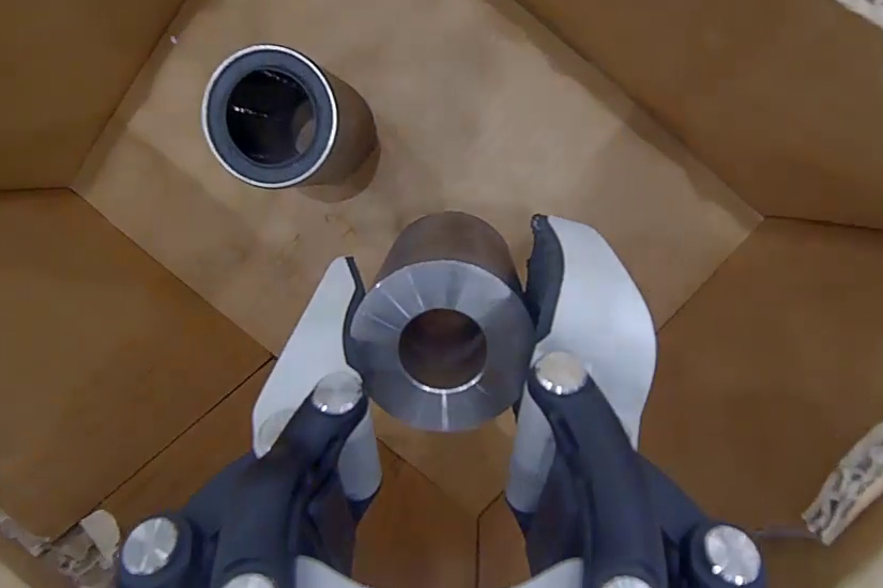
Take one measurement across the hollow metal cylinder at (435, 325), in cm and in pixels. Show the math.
Physical size ~ 3.4 cm
Edges: (353, 350), (522, 300)
Size in the image = sqrt((522 - 353)**2 + (350 - 300)**2) = 176 px
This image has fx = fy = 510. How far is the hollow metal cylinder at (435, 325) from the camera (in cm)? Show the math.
Distance = focal length * physical size / size in the image = 510 * 3.4 / 176 = 9.9 cm
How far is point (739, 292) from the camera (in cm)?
21.7
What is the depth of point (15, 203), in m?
0.226
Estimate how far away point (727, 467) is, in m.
0.155
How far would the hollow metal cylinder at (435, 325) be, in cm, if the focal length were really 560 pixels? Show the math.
Distance = focal length * physical size / size in the image = 560 * 3.4 / 176 = 10.8 cm
